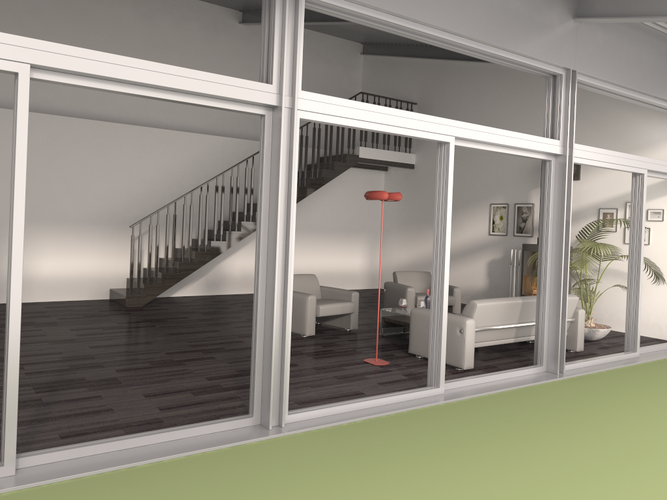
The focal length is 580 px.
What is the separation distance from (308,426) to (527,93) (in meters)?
7.96

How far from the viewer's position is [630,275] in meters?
6.83

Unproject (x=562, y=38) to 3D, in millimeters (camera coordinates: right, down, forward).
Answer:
(2238, -1854, 5643)

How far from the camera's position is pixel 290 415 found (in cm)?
406

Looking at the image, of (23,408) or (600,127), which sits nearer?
(23,408)

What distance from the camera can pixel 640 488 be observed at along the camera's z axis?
10.8 feet

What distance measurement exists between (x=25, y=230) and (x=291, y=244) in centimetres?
684

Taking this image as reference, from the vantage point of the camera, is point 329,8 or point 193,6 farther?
point 193,6

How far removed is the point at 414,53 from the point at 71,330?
29.2 ft

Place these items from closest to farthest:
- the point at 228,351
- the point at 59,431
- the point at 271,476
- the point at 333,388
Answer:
1. the point at 271,476
2. the point at 59,431
3. the point at 333,388
4. the point at 228,351

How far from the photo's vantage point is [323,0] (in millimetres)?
4114

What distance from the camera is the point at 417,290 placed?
9272 millimetres

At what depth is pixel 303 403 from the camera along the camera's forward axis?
457 cm

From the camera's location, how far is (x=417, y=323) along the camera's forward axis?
20.7 ft

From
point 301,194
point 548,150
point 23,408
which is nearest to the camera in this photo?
point 23,408

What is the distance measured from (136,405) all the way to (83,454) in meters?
1.00

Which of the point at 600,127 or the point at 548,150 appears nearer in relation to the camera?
the point at 548,150

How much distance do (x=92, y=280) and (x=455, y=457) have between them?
25.4ft

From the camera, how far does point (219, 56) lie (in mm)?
11898

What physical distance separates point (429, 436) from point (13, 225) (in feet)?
9.55

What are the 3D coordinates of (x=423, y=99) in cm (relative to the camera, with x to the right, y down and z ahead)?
(191, -270, 1221)

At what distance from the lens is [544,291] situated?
5.86 m

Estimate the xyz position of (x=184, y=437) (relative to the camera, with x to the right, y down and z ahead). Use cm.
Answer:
(-96, 135, 370)
